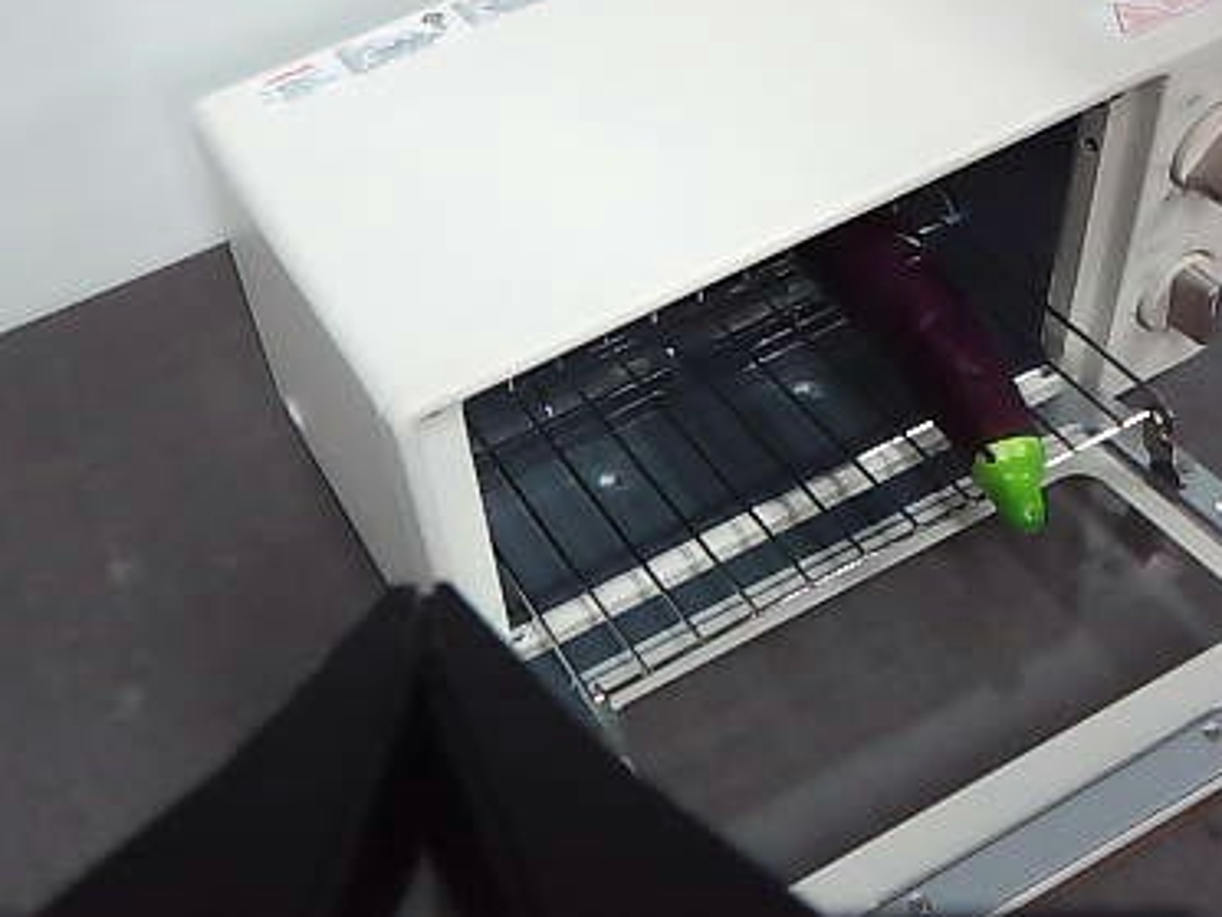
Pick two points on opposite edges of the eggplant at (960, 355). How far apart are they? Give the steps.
True size ~ 3.6 cm
Opposite edges: (913, 393), (991, 332)
Size in the image = sqrt((991 - 913)**2 + (393 - 332)**2) = 99 px
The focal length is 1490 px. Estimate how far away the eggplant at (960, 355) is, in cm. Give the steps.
Depth = focal length * true size / size in the image = 1490 * 3.6 / 99 = 54.2 cm
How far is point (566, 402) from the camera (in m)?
0.679
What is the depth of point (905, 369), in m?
0.574
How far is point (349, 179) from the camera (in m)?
0.545
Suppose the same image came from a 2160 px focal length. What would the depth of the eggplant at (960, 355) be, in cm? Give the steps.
Depth = focal length * true size / size in the image = 2160 * 3.6 / 99 = 78.5 cm
